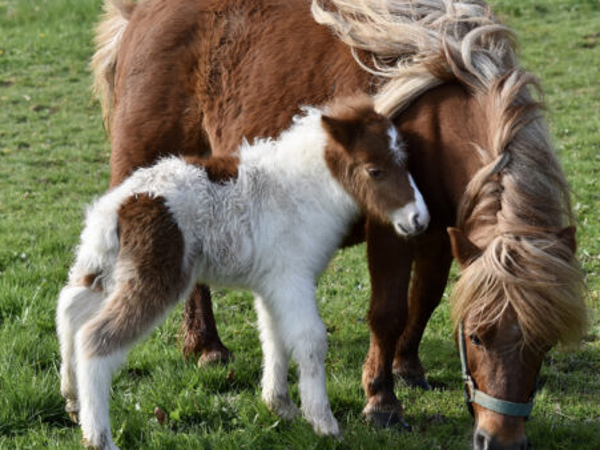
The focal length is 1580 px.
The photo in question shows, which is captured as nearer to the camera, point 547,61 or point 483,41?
point 483,41

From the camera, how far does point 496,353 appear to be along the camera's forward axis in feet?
23.5

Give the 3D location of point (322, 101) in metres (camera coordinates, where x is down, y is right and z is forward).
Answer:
(-0.75, 0.14, 9.67)

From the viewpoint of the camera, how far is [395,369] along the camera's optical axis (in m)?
10.3

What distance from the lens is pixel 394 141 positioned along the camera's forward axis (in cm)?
838

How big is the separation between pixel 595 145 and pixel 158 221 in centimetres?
1261

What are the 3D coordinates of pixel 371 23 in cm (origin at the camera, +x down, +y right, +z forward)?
(-123, 44, 966)

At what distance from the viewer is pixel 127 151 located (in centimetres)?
1125

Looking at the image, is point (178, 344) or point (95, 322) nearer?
point (95, 322)

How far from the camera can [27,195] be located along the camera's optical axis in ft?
58.5

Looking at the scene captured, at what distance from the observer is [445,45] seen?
8744mm

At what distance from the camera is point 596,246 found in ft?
45.3

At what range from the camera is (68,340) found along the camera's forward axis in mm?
8411

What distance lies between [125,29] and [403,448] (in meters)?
5.15

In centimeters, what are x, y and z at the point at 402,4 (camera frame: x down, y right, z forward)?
(-139, 64, 997)

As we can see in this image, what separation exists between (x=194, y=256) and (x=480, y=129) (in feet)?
5.30

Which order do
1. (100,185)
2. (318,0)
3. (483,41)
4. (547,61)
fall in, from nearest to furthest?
(483,41) < (318,0) < (100,185) < (547,61)

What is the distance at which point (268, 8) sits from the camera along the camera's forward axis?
35.4 feet

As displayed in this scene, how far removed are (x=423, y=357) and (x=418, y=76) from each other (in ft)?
9.53

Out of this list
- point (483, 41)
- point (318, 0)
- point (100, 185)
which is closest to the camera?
point (483, 41)

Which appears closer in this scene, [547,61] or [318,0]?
[318,0]

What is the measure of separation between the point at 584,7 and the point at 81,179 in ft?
57.9

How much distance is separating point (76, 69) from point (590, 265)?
18.2 metres
